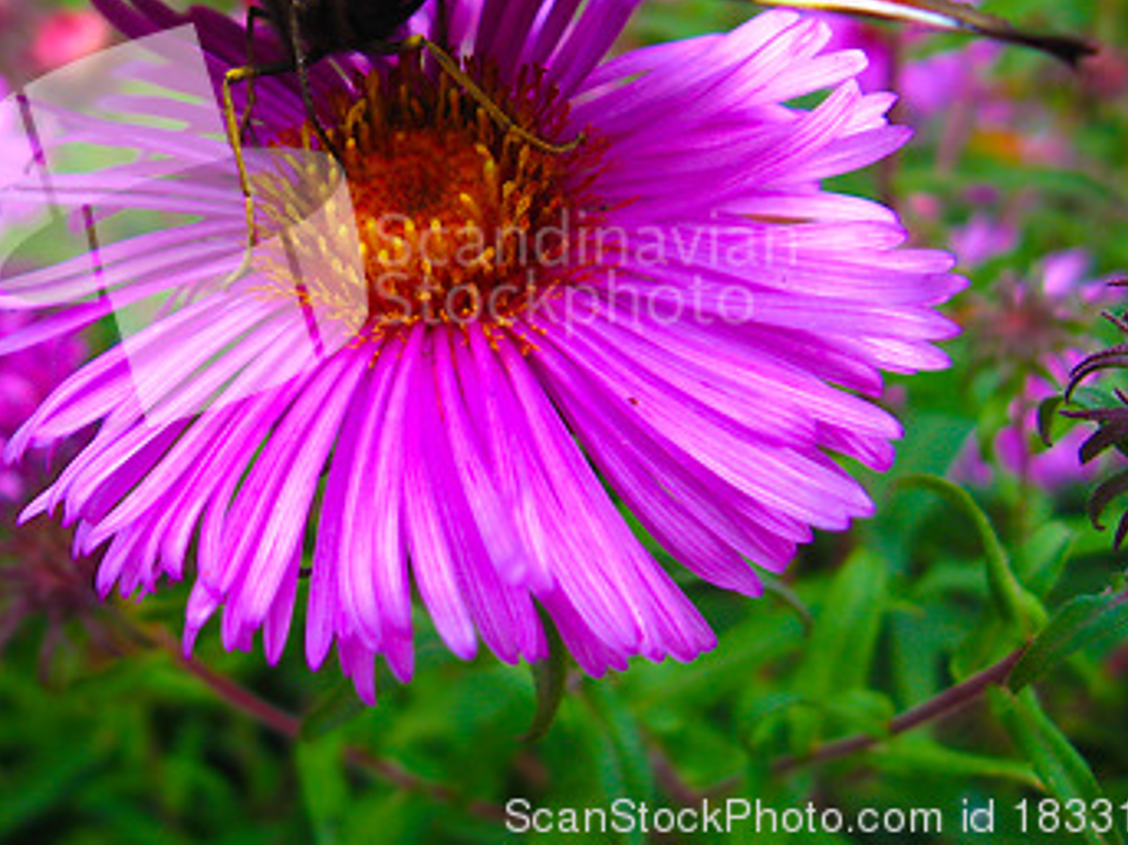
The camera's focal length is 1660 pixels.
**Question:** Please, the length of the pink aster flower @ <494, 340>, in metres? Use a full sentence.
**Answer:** The longest measurement of the pink aster flower @ <494, 340> is around 0.039m.

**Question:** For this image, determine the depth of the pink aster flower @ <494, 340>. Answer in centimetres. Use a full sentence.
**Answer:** In camera coordinates, the pink aster flower @ <494, 340> has a depth of 7.3cm.

